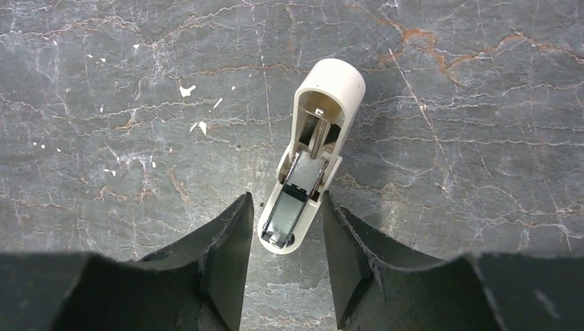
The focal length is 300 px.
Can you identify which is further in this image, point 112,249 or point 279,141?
point 112,249

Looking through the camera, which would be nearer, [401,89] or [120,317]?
[120,317]

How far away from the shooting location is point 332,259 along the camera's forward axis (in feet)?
0.355

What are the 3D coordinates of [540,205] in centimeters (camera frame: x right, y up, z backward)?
(12.6, -1.9, -14.9)

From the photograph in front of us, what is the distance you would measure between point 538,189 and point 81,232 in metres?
0.279

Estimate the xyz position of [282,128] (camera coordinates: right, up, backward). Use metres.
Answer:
(-0.005, 0.022, -0.173)

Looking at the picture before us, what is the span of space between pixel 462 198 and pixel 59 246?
264 millimetres

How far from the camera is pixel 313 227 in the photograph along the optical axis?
6.81 inches

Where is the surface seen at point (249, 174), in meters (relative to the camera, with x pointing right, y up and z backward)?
(-0.025, -0.005, -0.179)

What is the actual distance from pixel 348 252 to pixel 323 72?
6.9 cm

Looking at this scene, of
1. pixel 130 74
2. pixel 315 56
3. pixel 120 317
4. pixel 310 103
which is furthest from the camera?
pixel 130 74

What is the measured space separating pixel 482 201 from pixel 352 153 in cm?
7.1

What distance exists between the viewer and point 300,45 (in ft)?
0.554

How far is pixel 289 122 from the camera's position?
0.172 m

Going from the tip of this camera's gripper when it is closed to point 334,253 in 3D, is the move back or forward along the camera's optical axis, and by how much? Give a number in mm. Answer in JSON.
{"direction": "back", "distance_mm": 44}

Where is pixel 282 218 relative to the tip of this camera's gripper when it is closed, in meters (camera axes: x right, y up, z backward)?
(-0.003, -0.010, -0.006)

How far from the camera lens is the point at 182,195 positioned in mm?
189

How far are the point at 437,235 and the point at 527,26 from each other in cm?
11.4

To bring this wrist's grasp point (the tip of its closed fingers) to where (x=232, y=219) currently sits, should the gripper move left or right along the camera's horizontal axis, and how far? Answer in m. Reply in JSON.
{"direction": "left", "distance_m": 0.019}

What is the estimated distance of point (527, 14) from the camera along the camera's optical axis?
14.6 cm

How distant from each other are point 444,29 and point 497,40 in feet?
0.085

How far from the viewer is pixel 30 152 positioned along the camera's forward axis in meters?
0.211

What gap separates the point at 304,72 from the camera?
169 millimetres

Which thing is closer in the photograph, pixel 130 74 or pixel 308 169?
pixel 308 169

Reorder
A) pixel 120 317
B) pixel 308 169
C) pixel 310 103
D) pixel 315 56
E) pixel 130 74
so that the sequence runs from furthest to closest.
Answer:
pixel 130 74 → pixel 315 56 → pixel 308 169 → pixel 310 103 → pixel 120 317

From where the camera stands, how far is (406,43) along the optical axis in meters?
0.158

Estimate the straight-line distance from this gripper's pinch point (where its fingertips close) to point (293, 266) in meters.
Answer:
0.050
